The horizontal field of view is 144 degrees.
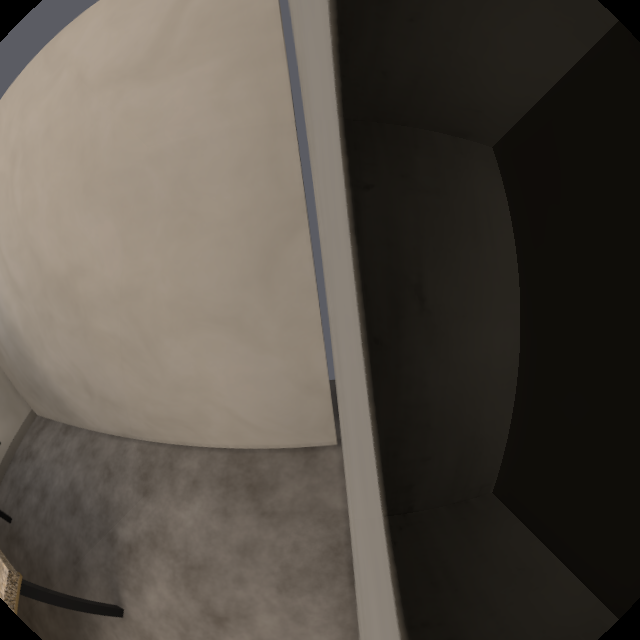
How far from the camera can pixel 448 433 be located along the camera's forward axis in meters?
0.144

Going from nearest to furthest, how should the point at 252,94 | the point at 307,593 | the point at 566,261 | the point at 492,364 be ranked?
the point at 566,261 → the point at 492,364 → the point at 252,94 → the point at 307,593

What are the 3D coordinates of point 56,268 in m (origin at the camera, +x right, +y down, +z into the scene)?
(-1.328, -0.260, 0.773)

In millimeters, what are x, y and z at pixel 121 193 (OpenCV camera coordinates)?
(-735, -469, 661)

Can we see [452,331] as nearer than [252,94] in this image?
Yes

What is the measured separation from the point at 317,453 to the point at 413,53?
1728mm

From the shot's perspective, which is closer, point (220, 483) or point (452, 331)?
point (452, 331)

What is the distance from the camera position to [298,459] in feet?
4.773

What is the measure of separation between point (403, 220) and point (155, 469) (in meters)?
2.084

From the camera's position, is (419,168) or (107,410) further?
(107,410)

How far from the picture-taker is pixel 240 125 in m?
0.598

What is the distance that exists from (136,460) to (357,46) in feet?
7.803

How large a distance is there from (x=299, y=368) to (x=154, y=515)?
144.1cm

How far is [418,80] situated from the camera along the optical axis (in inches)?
3.85

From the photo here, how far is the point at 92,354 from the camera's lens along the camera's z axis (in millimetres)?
1072

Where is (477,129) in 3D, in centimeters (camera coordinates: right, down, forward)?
(6.6, -8.0, 7.2)

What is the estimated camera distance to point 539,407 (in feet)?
0.208

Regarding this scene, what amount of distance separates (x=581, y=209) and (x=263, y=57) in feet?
3.005

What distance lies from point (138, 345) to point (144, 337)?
0.269 feet

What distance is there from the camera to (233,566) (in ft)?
2.804

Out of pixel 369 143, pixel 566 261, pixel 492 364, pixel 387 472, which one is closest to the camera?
pixel 566 261

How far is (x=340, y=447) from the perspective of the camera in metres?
1.501

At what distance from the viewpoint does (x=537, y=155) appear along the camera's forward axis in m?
0.047
